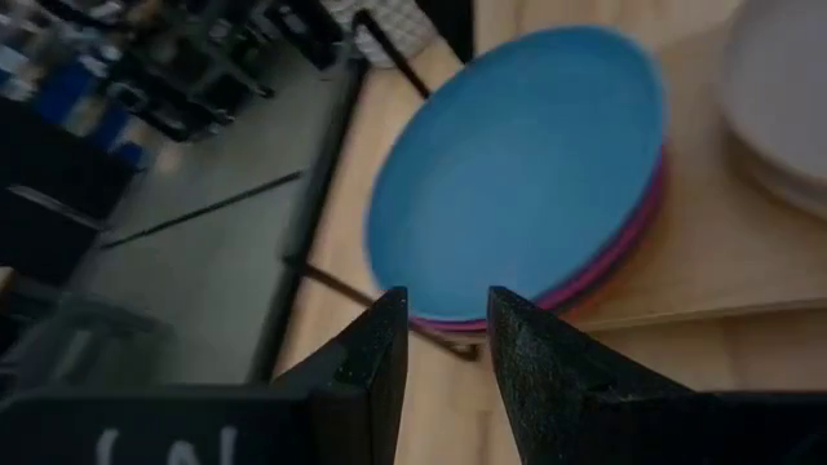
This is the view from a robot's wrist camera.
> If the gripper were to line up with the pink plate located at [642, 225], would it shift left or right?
Right.
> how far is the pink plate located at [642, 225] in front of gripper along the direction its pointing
Looks like 10 centimetres.
